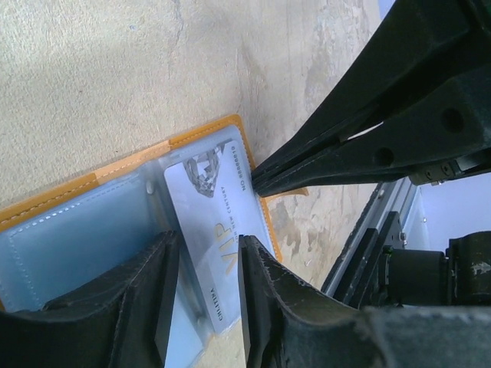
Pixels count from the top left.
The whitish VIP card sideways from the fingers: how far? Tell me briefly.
Just about 0.004m right.
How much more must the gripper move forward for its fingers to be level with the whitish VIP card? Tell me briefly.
Looks like 0.024m.
